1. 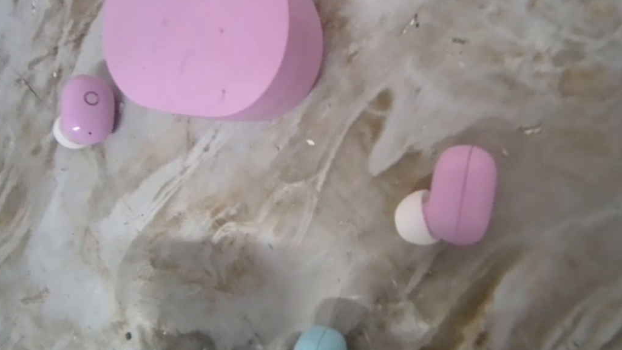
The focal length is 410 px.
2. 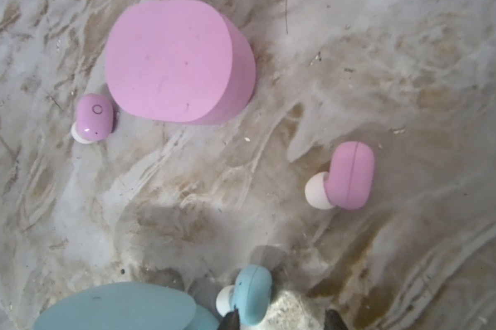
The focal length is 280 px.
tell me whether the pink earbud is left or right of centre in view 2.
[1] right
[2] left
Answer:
1
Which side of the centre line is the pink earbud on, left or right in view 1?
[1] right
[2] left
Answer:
1
